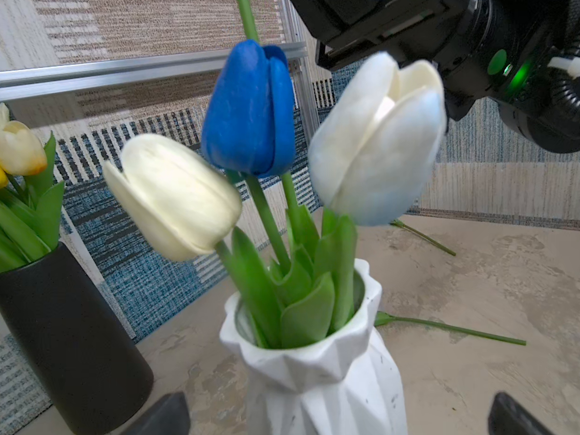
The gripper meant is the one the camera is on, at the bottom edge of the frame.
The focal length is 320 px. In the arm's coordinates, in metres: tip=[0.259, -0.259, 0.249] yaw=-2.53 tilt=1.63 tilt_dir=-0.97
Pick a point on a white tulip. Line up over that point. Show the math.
White tulip: pixel (347, 169)
Going straight down, the gripper lands: below the picture
Offset right in the picture ≈ 0.017 m
Offset up in the picture ≈ 0.019 m
Picture right, in the arm's axes = (cos(yaw), sin(yaw)) = (cos(-2.53), sin(-2.53)) = (-0.819, -0.574)
Picture up, in the arm's axes = (-sin(yaw), cos(yaw)) = (0.574, -0.819)
Move = offset right × picture right + offset up × picture up = 0.017 × (-0.819, -0.574) + 0.019 × (0.574, -0.819) = (-0.003, -0.025) m
Goal = tip + move = (0.259, -0.259) + (-0.003, -0.025) = (0.256, -0.284) m
Length of the move = √((-0.003)² + (-0.025)²) = 0.025 m
Already lined up (within 0.02 m)? 0.025 ≥ 0.02, so no
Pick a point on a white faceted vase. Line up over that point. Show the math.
White faceted vase: pixel (325, 410)
Going straight down, the gripper lands: below the picture
Offset right in the picture ≈ -0.008 m
Offset up in the picture ≈ 0.022 m
Picture right, in the arm's axes = (cos(yaw), sin(yaw)) = (cos(-2.53), sin(-2.53)) = (-0.819, -0.574)
Picture up, in the arm's axes = (-sin(yaw), cos(yaw)) = (0.574, -0.819)
Move = offset right × picture right + offset up × picture up = -0.008 × (-0.819, -0.574) + 0.022 × (0.574, -0.819) = (0.019, -0.013) m
Goal = tip + move = (0.259, -0.259) + (0.019, -0.013) = (0.278, -0.272) m
Length of the move = √(0.019² + (-0.013)²) = 0.023 m
Already lined up (within 0.02 m)? 0.023 ≥ 0.02, so no
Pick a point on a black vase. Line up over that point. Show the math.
Black vase: pixel (86, 361)
Going straight down, the gripper lands: below the picture
Offset right in the picture ≈ -0.309 m
Offset up in the picture ≈ 0.209 m
Picture right, in the arm's axes = (cos(yaw), sin(yaw)) = (cos(-2.53), sin(-2.53)) = (-0.819, -0.574)
Picture up, in the arm's axes = (-sin(yaw), cos(yaw)) = (0.574, -0.819)
Move = offset right × picture right + offset up × picture up = -0.309 × (-0.819, -0.574) + 0.209 × (0.574, -0.819) = (0.373, 0.006) m
Goal = tip + move = (0.259, -0.259) + (0.373, 0.006) = (0.632, -0.253) m
Length of the move = √(0.373² + 0.006²) = 0.373 m
Already lined up (within 0.02 m)? 0.373 ≥ 0.02, so no
